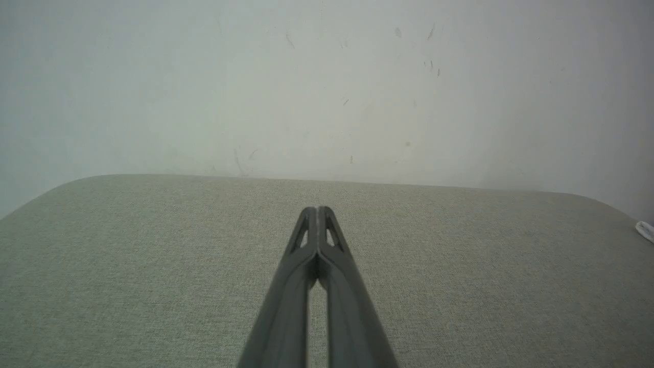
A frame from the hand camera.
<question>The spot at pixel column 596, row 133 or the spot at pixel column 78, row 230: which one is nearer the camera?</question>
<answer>spot at pixel column 78, row 230</answer>
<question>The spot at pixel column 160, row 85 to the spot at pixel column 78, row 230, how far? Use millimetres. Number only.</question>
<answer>321</answer>
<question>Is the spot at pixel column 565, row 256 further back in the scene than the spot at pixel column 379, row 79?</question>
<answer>no</answer>
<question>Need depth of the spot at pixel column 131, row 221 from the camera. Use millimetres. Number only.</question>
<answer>308</answer>
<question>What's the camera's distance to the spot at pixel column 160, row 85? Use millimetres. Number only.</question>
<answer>492</answer>
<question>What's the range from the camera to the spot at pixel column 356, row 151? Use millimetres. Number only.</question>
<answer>582</answer>
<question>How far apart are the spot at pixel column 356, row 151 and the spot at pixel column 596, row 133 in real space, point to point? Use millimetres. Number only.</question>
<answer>585</answer>
